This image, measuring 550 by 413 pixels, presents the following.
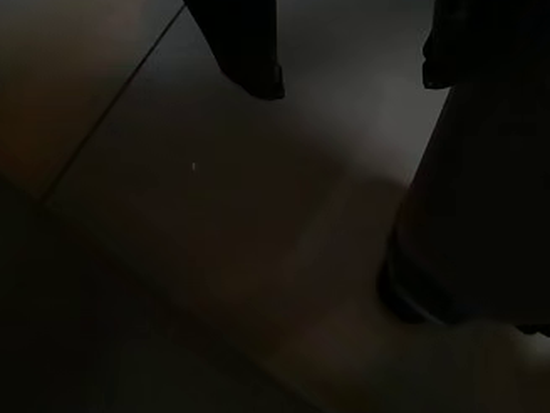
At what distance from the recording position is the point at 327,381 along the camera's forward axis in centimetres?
57.4

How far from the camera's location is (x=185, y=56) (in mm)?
656

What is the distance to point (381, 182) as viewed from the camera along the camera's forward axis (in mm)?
598

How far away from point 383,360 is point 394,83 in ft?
0.82

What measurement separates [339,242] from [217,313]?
0.13m

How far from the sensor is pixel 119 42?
67.1cm

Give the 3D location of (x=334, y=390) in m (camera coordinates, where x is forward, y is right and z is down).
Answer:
(0.572, 0.051, 0.156)

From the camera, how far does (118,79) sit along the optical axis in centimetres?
66.2

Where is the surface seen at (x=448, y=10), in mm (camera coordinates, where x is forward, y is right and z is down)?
(94, 25, -28)

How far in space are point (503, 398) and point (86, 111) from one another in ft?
1.54

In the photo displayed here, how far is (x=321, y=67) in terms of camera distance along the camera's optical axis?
0.63 metres

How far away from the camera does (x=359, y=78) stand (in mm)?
621

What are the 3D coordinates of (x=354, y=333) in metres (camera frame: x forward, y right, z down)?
(0.578, 0.069, 0.109)

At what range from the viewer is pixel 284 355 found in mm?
583

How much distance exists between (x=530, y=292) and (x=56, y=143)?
1.881 feet

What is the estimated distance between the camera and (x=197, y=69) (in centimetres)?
65.0

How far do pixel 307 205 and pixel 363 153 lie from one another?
0.07m
